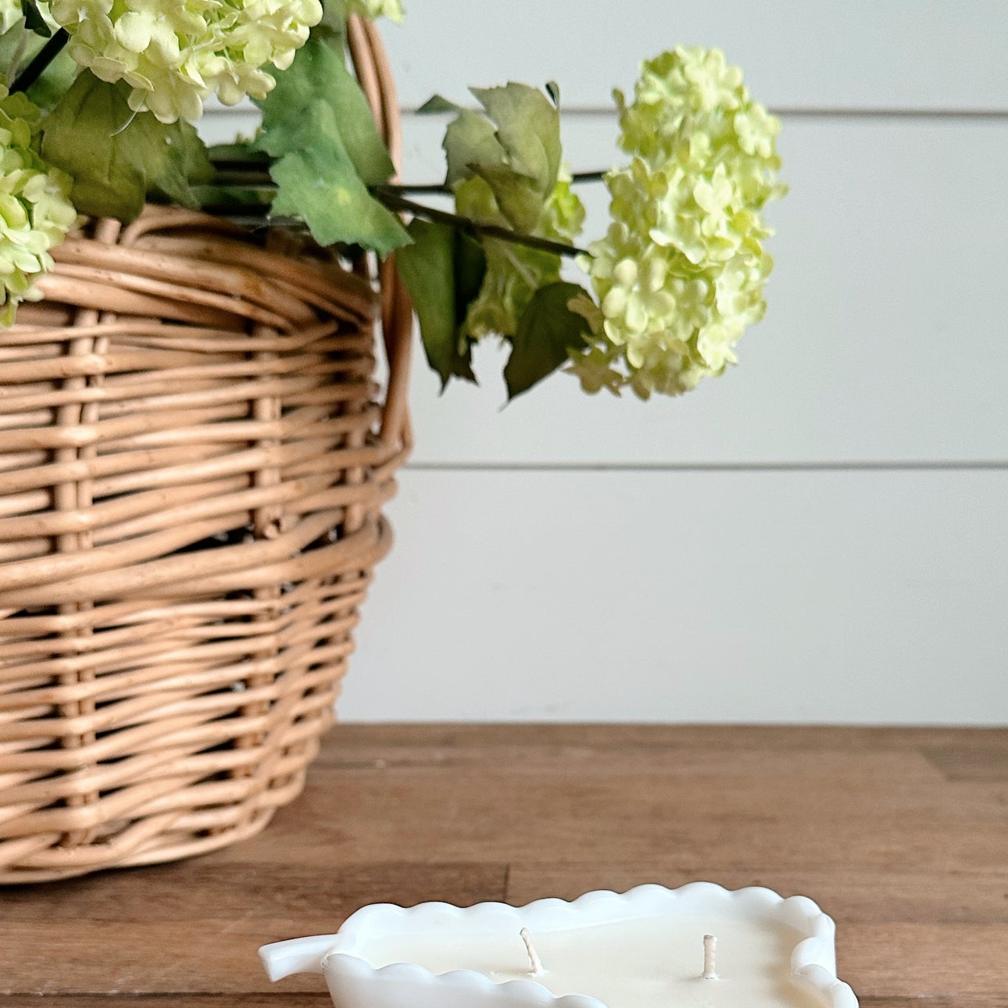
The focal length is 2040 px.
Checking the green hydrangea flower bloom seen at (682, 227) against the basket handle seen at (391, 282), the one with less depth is the green hydrangea flower bloom.
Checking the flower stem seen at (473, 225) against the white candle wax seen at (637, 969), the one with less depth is the white candle wax.
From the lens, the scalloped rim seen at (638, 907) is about 56.4 cm away.
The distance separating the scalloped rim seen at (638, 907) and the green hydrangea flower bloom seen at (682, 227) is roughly 20.2 cm.
